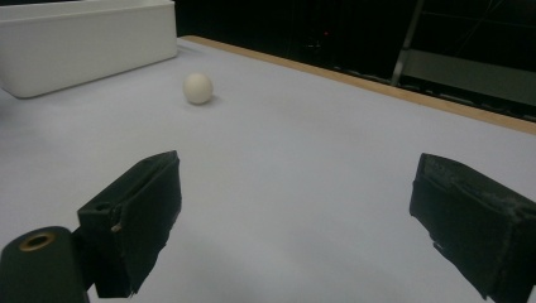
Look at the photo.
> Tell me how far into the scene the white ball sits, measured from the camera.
Looks like 350 mm.
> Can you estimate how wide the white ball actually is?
Somewhere near 37 mm.
